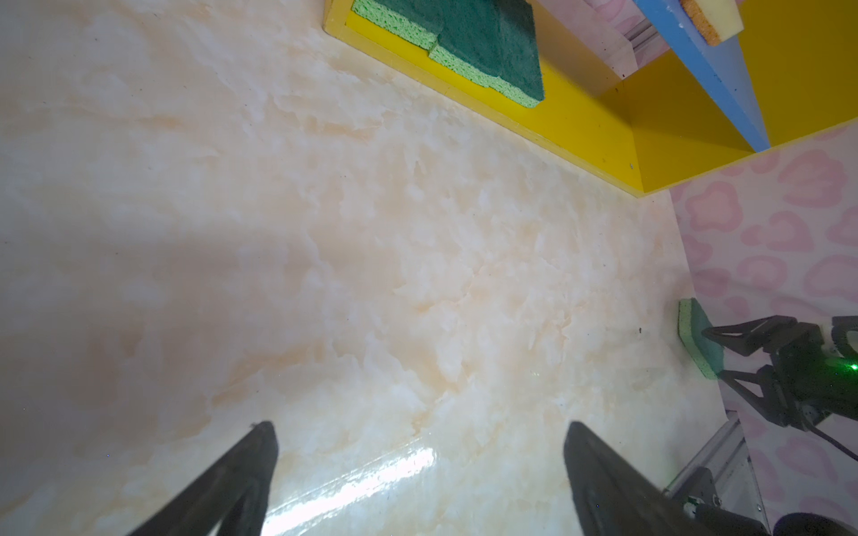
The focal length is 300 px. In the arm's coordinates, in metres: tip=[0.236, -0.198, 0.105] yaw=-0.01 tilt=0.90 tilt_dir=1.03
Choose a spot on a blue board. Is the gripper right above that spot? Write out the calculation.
Blue board: at (716, 65)
Spot straight below the gripper: (322, 403)
Error right in the picture ≈ 0.279 m
Error up in the picture ≈ 0.256 m
Picture right, in the arm's axes = (cos(yaw), sin(yaw)) = (cos(-0.01), sin(-0.01)) = (1.000, -0.010)
Picture up, in the arm's axes = (-sin(yaw), cos(yaw)) = (0.010, 1.000)
Move = error right * picture right + error up * picture up = 0.279 * (1.000, -0.010) + 0.256 * (0.010, 1.000) = (0.282, 0.253) m
Goal = tip + move = (0.236, -0.198) + (0.282, 0.253) = (0.518, 0.055) m
Length of the move = sqrt(0.282^2 + 0.253^2) = 0.379 m
Lined up (within 0.02 m)? 0.379 >= 0.02, so no
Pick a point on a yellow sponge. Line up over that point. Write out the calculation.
Yellow sponge: at (716, 17)
Spot straight below the gripper: (322, 403)
Error right in the picture ≈ 0.238 m
Error up in the picture ≈ 0.265 m
Picture right, in the arm's axes = (cos(yaw), sin(yaw)) = (cos(-0.01), sin(-0.01)) = (1.000, -0.010)
Picture up, in the arm's axes = (-sin(yaw), cos(yaw)) = (0.010, 1.000)
Move = error right * picture right + error up * picture up = 0.238 * (1.000, -0.010) + 0.265 * (0.010, 1.000) = (0.241, 0.263) m
Goal = tip + move = (0.236, -0.198) + (0.241, 0.263) = (0.477, 0.065) m
Length of the move = sqrt(0.241^2 + 0.263^2) = 0.357 m
Lined up to begin with (within 0.02 m)? 0.357 >= 0.02, so no
